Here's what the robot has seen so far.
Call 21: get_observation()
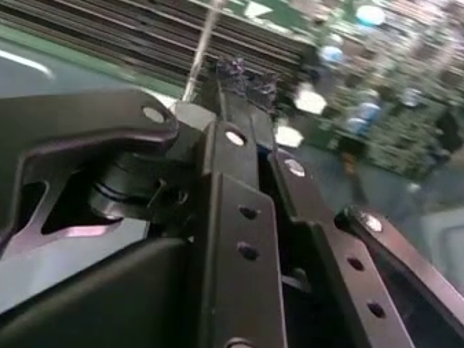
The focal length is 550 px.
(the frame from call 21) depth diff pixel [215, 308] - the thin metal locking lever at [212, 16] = -13.6 centimeters.
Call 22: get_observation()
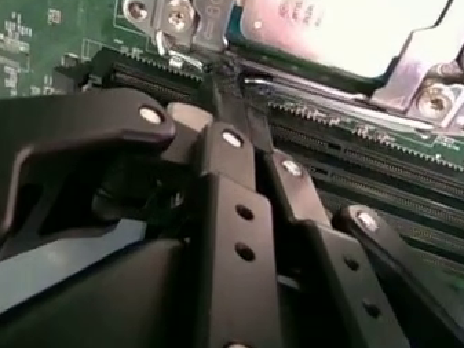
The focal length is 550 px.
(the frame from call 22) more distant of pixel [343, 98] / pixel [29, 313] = Pixel [343, 98].
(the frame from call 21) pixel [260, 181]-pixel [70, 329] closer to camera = Pixel [70, 329].
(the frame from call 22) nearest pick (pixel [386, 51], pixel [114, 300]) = Pixel [114, 300].
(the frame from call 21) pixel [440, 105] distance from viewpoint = 23.0 centimeters.
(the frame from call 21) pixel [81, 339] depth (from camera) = 6.5 centimeters.
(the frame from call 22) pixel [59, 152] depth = 8.9 centimeters.
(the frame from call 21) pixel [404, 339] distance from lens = 8.3 centimeters.
